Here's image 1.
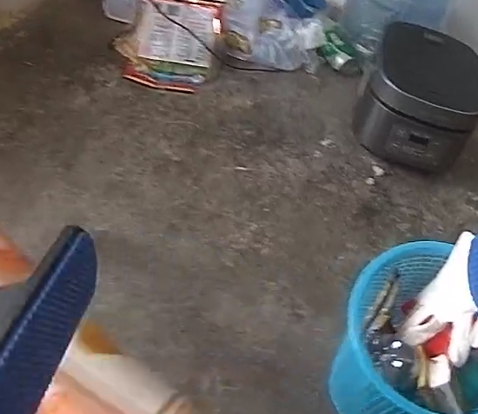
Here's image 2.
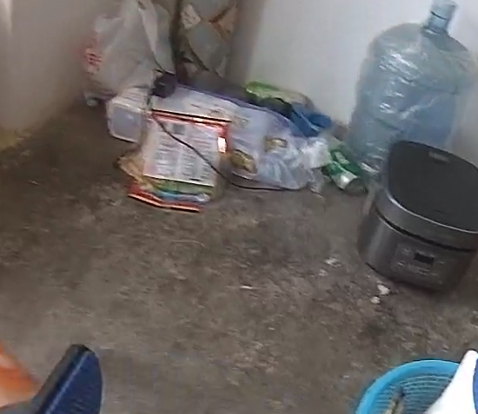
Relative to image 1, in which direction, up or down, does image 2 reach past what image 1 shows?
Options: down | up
up
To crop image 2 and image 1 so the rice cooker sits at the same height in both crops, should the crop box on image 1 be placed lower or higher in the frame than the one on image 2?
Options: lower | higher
higher
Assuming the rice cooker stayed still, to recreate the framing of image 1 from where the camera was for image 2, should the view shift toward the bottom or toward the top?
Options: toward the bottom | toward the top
toward the bottom
